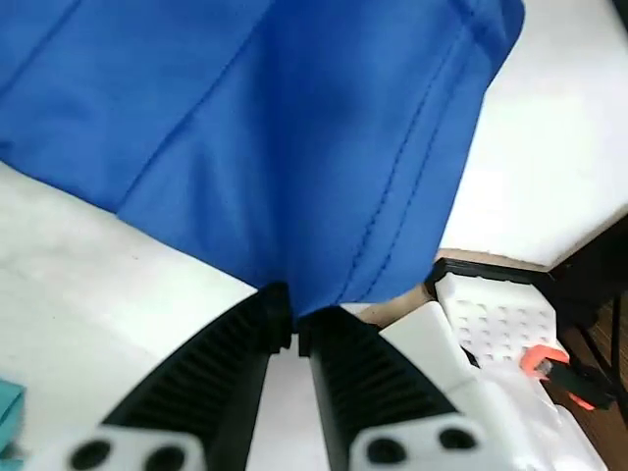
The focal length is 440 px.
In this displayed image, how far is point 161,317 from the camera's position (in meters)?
0.22

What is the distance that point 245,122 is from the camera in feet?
0.54

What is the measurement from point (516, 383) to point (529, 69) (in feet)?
0.47

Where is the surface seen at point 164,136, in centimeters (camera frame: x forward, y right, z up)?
(16.6, -5.6, 3.7)

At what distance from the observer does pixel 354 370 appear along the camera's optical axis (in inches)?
3.90

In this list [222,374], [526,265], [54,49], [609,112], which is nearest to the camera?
[222,374]

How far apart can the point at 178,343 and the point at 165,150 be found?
105mm

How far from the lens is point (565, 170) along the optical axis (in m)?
0.19

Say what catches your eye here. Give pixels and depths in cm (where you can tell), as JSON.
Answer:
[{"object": "blue shirt", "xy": [295, 147]}, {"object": "white tabletop", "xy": [89, 255], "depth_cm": 19.6}]

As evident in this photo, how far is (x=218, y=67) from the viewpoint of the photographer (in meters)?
0.16

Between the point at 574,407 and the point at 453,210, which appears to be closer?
the point at 453,210

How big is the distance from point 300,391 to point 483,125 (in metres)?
0.17

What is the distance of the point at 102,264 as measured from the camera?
0.20 m

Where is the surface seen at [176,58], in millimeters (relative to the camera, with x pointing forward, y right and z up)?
(155, -48, 62)

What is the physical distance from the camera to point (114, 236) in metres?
0.19

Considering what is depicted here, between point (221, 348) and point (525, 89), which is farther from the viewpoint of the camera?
point (525, 89)

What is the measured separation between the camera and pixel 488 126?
7.07 inches

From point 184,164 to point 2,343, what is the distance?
0.459 ft
